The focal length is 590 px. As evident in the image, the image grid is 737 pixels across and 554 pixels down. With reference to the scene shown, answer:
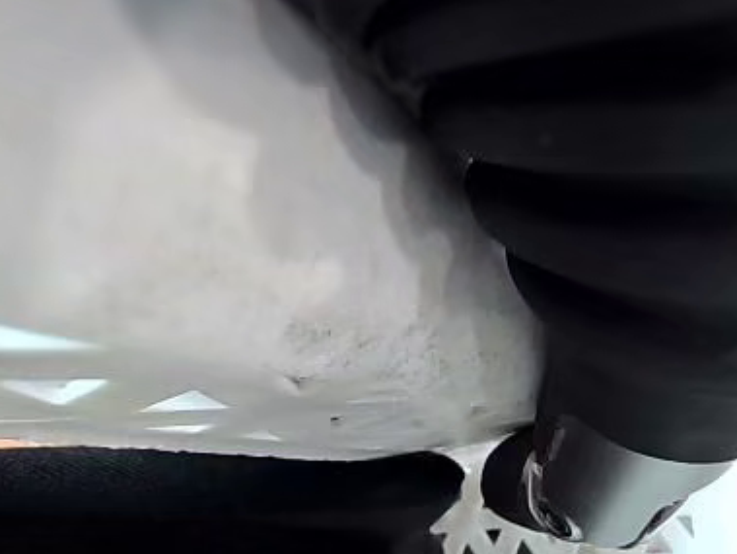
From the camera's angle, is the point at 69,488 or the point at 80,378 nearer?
the point at 80,378

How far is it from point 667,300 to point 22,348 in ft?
0.20

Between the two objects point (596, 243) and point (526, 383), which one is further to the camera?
point (526, 383)

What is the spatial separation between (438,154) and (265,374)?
0.107 ft

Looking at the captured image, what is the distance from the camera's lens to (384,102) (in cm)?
6.6

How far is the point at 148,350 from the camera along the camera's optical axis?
0.06 m

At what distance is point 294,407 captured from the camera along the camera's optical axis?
0.07m

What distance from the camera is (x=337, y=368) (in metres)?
0.07

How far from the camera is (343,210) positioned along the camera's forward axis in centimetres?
6.5

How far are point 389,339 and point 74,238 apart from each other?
3.7cm

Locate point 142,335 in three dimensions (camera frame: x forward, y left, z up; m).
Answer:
(0.059, 0.023, -0.006)

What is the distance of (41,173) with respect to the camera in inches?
1.94

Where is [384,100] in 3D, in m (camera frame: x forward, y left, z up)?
(0.066, -0.002, 0.018)

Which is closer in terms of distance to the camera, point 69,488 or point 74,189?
point 74,189

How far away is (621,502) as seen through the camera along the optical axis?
80 millimetres

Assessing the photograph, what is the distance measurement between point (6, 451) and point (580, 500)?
0.284ft

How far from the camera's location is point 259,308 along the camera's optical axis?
6.3 cm

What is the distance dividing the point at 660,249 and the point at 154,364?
5.1 cm

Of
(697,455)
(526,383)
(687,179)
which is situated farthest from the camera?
(526,383)

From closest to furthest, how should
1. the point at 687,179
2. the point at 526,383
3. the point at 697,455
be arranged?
1. the point at 687,179
2. the point at 697,455
3. the point at 526,383

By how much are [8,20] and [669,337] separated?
0.06m

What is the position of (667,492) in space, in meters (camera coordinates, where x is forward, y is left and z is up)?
(0.077, -0.040, -0.029)

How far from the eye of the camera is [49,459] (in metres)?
0.09
